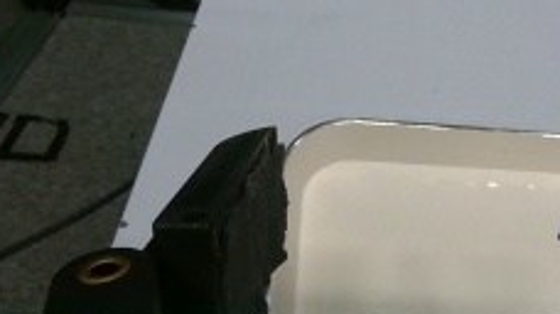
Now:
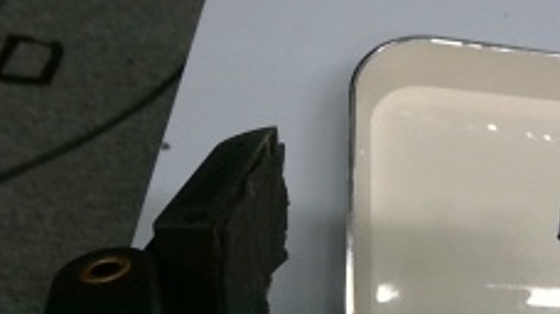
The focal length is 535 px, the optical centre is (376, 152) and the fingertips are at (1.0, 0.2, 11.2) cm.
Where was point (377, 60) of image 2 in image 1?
[310, 139]
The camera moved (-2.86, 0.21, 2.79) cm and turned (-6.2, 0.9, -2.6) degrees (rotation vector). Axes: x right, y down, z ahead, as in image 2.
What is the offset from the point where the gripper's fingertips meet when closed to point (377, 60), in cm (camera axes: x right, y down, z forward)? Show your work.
In image 1: (310, 139)
Lens distortion: small
With the camera's turn undone = (310, 139) rotated by (6.2, -0.9, 2.6) degrees = (303, 77)
Shift in x = 303 − 377 = -74 px
Pixels from centre = 303 − 376 = -73 px
Depth = (focal length × move right − pixels from centre × move ahead) / shift = (535 × (-2.86) − (-73) × 2.79) / (-74) = (-1530.1 − (-203.67)) / (-74) = -1326.43 / (-74) = 17.9 cm
Right of the camera = (x − centre x) × depth / focal length = (377 − 376) × 17.9 / 535 = 0.0 cm
Down from the camera = (y − centre y) × depth / focal length = (60 − 152) × 17.9 / 535 = -3.1 cm
From the fingertips = (right, down, depth) − fingertips = (0.0, -3.1, 17.9) − (1.0, 0.2, 11.2) = (-1.0, -3.3, 6.7) cm
Between the fingers? no
